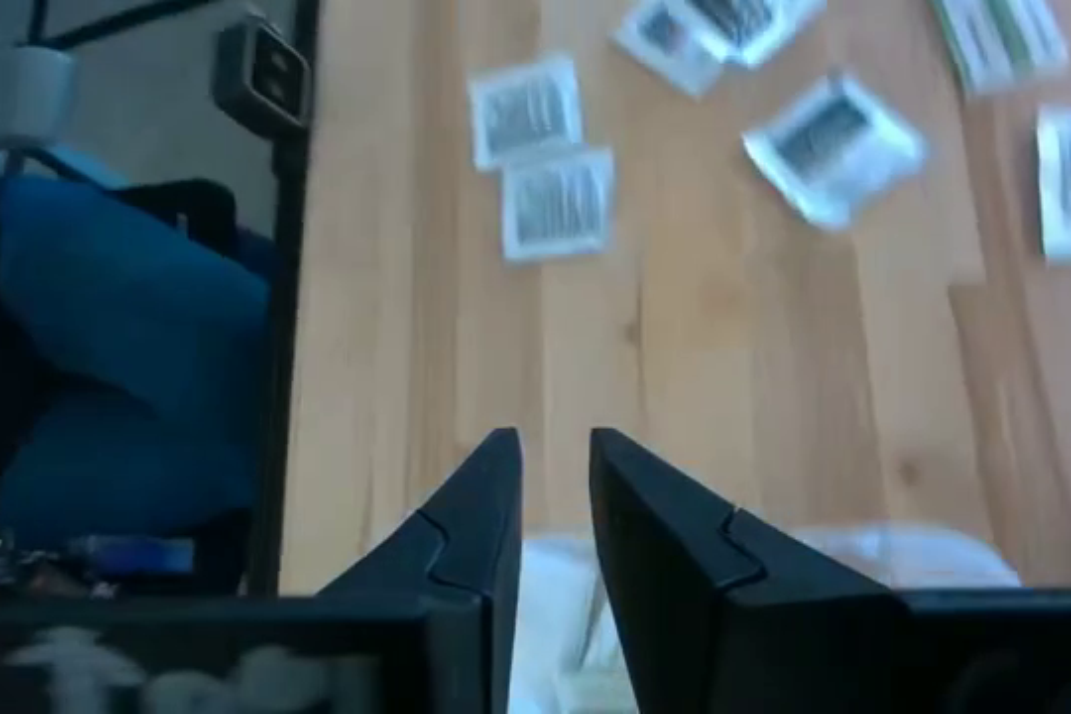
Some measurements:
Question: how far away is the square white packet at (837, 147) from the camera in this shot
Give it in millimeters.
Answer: 271

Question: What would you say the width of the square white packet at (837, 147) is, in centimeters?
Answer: 5.3

